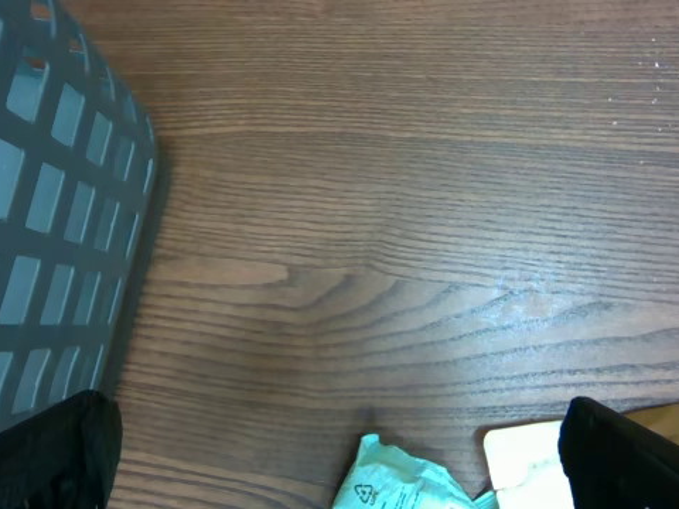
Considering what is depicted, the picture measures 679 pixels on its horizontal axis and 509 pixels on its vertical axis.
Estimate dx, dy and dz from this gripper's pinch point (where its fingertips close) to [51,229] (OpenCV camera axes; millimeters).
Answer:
(-112, -44, 85)

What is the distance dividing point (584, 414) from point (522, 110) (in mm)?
238

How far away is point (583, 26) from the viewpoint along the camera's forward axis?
0.288 m

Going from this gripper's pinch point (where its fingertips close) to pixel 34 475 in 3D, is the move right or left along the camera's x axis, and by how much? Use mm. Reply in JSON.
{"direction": "left", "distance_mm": 47}

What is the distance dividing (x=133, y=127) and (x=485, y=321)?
8.51 inches

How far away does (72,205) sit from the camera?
0.190 meters

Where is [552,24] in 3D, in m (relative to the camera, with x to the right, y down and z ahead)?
(0.135, -0.146, 0.290)

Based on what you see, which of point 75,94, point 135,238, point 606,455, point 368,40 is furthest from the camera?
point 368,40

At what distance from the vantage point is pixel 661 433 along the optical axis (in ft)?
0.753

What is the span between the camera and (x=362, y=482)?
9.14 inches

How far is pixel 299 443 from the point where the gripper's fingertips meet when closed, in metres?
0.185

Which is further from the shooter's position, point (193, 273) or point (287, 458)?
point (193, 273)

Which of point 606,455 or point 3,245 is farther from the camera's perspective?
point 3,245

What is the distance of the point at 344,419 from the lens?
0.263 meters

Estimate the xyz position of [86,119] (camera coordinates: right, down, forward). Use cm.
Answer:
(-10.6, -5.7, 19.1)

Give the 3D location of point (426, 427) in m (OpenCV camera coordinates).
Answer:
(0.049, 0.097, 0.257)

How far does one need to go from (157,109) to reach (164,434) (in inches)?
8.34

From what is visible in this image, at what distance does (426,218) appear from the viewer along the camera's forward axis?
278 millimetres

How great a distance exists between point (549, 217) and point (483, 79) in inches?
3.78

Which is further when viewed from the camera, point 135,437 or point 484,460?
point 135,437

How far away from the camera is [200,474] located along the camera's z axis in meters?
0.267

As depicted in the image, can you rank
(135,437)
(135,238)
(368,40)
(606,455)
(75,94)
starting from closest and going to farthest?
(606,455)
(75,94)
(135,238)
(135,437)
(368,40)

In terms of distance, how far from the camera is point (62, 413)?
0.080 metres

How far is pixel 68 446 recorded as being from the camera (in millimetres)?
81

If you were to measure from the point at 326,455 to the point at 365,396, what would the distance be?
0.040 m

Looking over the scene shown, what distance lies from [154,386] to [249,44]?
0.765ft

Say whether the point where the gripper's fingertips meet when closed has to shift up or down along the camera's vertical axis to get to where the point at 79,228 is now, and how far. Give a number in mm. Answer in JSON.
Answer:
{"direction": "up", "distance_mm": 45}
